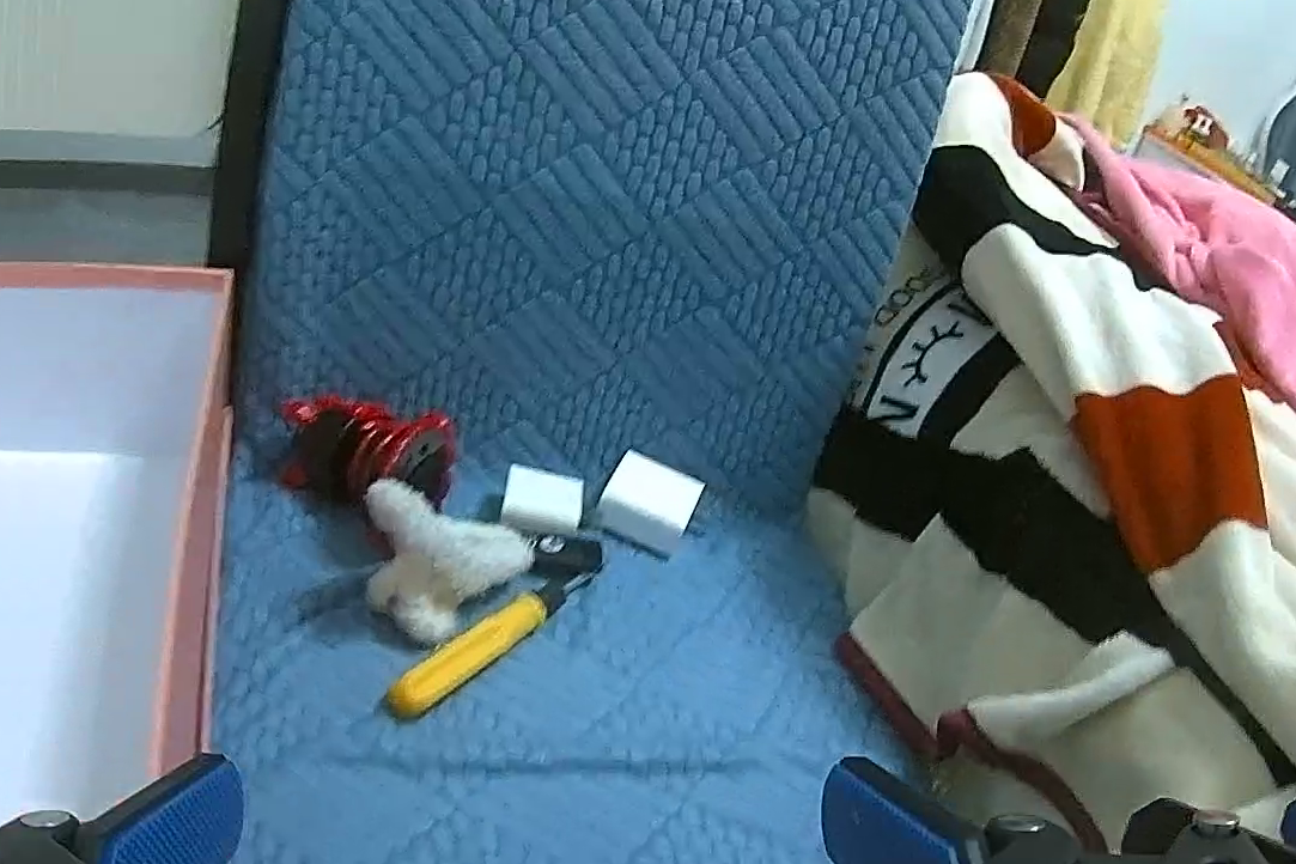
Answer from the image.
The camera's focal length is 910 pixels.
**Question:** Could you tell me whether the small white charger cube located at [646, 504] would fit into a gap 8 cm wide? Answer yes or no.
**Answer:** yes

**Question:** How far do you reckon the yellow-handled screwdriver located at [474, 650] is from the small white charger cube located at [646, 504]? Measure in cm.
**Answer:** 15.8 cm

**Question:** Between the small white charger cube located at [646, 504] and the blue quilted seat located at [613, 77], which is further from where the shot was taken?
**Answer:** the small white charger cube

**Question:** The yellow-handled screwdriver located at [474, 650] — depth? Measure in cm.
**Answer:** 40.7 cm

